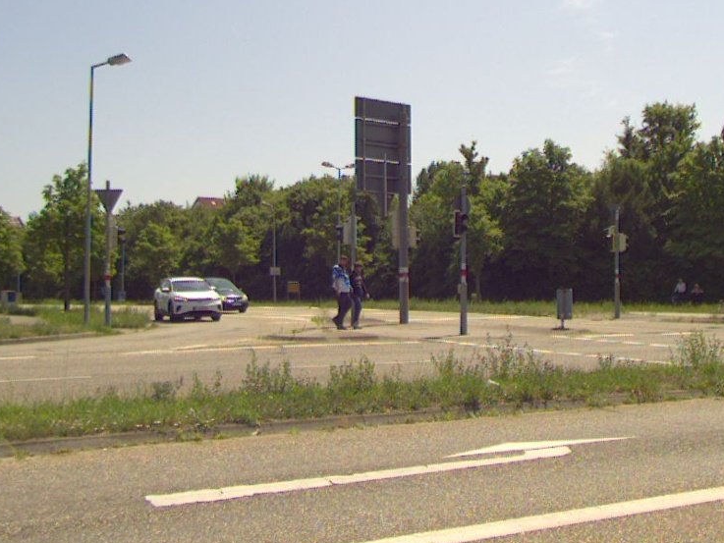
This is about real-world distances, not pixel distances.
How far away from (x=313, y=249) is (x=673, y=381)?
66.2 meters

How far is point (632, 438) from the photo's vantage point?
8400 mm

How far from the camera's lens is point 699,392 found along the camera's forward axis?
1162 cm

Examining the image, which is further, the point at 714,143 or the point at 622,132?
the point at 622,132

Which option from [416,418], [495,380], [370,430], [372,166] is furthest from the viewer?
[372,166]

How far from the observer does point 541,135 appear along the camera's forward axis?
63.7 m

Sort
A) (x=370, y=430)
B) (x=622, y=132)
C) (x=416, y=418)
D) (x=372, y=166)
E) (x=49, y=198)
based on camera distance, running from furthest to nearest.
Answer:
(x=622, y=132) > (x=49, y=198) > (x=372, y=166) > (x=416, y=418) > (x=370, y=430)

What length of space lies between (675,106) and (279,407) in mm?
64358

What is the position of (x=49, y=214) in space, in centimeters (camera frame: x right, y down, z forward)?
(-1339, -235, 4116)

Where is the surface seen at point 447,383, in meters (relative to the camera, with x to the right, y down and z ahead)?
(0.93, 1.17, 10.55)

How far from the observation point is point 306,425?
8.76m

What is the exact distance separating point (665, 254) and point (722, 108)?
14421 millimetres

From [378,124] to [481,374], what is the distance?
19.7m

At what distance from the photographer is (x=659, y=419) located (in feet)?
31.6

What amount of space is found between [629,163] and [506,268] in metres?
10.2

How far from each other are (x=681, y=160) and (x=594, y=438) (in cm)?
5403

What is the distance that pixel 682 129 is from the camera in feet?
226

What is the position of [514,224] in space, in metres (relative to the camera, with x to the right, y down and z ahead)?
(9.59, -2.83, 60.95)

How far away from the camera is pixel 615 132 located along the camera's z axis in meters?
68.5

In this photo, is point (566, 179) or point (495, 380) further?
point (566, 179)

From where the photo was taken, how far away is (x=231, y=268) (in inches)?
2973

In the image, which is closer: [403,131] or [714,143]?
[403,131]

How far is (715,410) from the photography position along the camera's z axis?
10.3 meters
